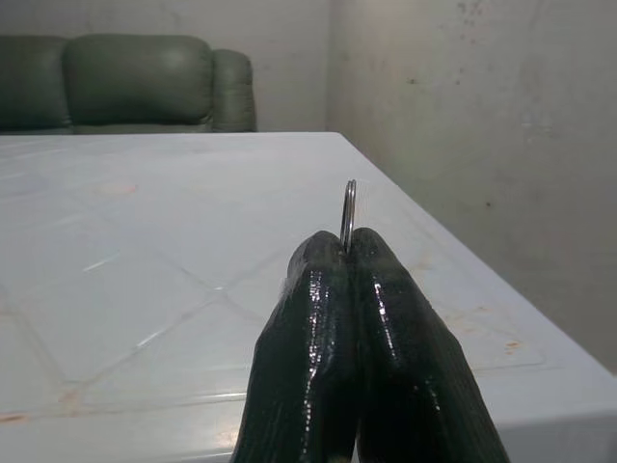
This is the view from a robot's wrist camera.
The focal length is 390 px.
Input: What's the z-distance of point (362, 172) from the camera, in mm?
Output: Looks like 628 millimeters.
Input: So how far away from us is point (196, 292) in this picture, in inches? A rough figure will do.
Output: Estimated at 12 inches.
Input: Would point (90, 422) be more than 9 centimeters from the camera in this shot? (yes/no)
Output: yes
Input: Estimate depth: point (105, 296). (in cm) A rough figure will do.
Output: Approximately 29 centimeters.
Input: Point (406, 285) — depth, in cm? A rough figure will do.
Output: Estimated at 7 centimeters.
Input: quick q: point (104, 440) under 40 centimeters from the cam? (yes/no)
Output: yes
